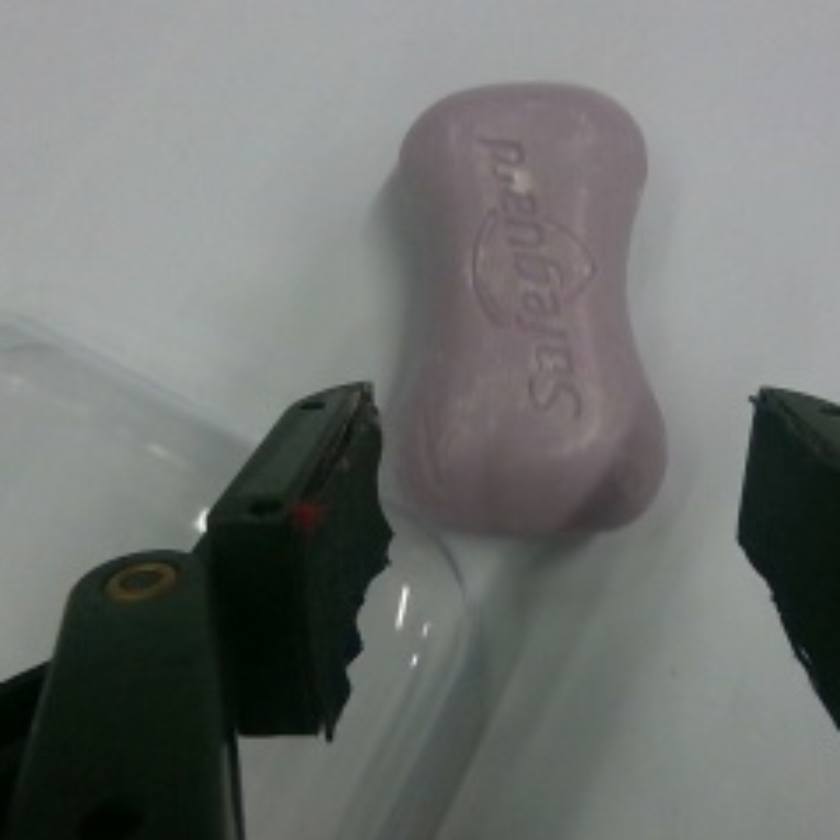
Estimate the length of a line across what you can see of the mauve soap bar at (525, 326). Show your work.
True size ~ 8.7 cm
Endpoints: (525, 85), (525, 537)
Apparent size = 537 - 85 = 452 px
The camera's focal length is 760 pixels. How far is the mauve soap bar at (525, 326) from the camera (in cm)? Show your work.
Distance from the camera = focal length * true size / apparent size = 760 * 8.7 / 452 = 14.6 cm
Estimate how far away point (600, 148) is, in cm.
14.4
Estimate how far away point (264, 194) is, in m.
0.18
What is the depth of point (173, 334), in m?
0.17
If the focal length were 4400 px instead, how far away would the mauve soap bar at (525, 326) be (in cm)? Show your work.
Distance from the camera = focal length * true size / apparent size = 4400 * 8.7 / 452 = 84.7 cm
